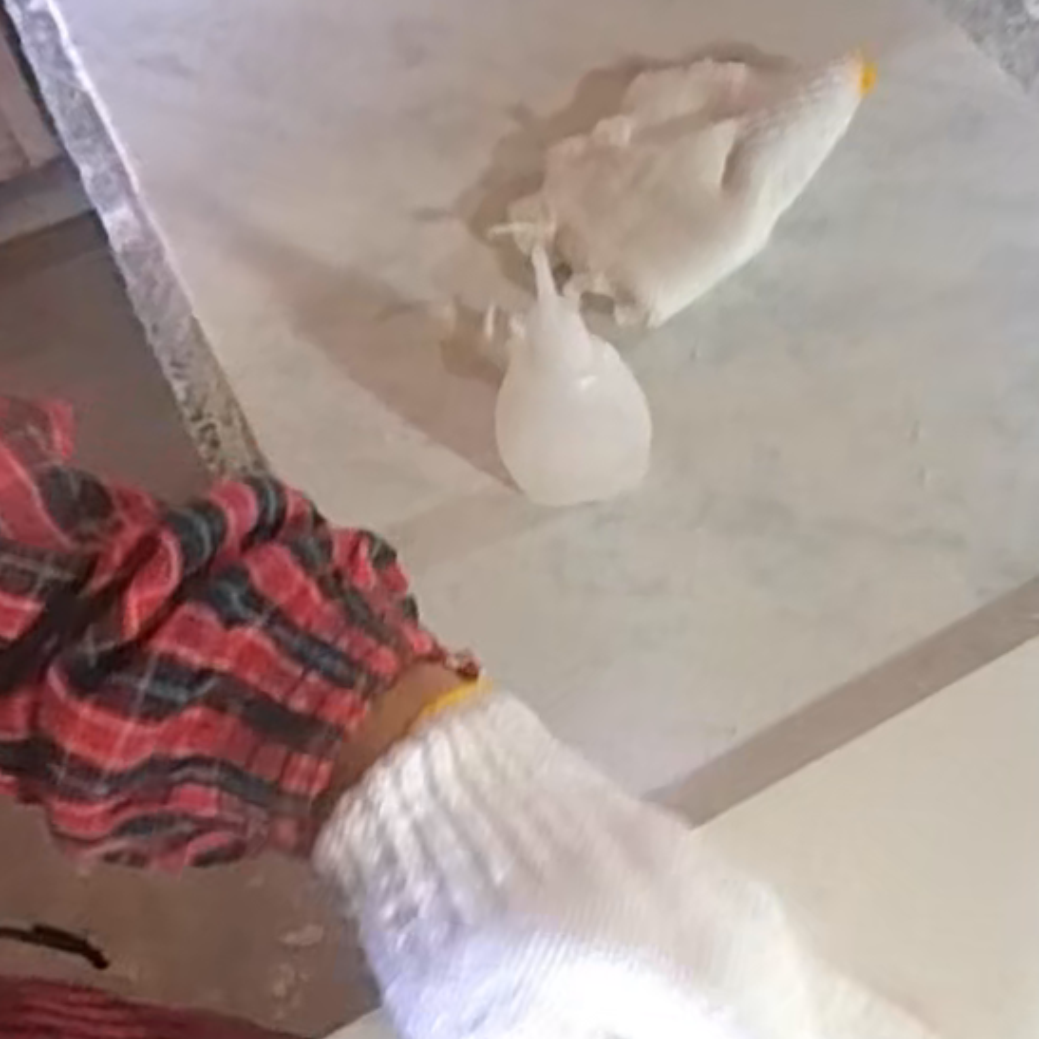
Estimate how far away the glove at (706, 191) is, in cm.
44.8
